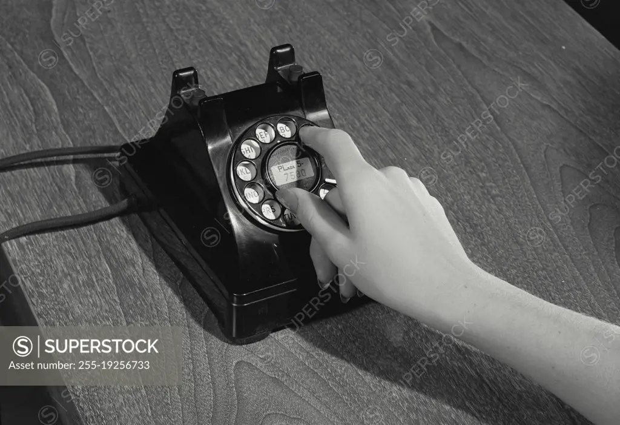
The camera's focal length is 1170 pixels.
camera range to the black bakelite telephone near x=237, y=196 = 73cm
